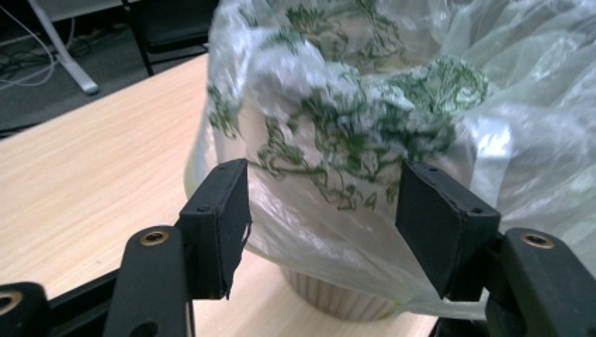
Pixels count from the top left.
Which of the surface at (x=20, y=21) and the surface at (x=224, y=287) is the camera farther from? Looks like the surface at (x=20, y=21).
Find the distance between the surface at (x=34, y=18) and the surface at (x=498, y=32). About 2450 millimeters, straight-line.
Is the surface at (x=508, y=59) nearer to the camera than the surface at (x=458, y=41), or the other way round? The closer one is the surface at (x=508, y=59).
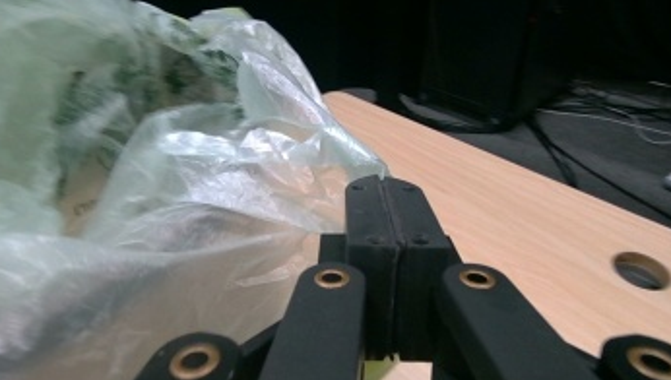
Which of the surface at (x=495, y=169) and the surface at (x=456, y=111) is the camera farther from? Looks like the surface at (x=456, y=111).
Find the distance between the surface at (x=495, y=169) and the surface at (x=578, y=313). About 227 millimeters, straight-line.
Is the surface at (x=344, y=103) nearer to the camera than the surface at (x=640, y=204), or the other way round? The closer one is the surface at (x=344, y=103).
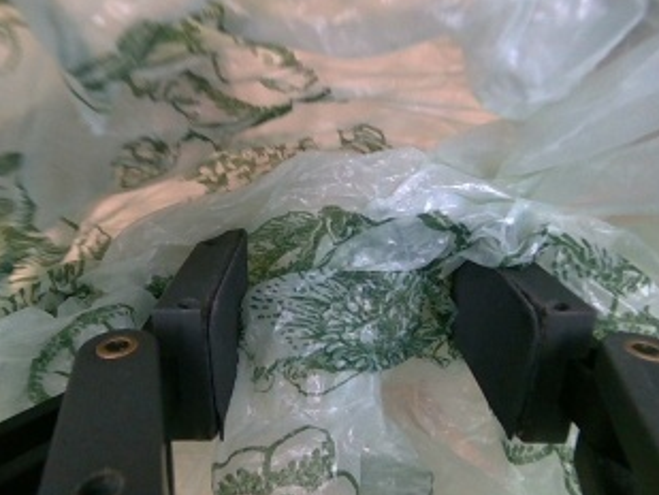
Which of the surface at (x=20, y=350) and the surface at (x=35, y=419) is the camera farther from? Looks like the surface at (x=20, y=350).
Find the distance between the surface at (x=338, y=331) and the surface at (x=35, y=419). About 55 millimeters, straight-line.
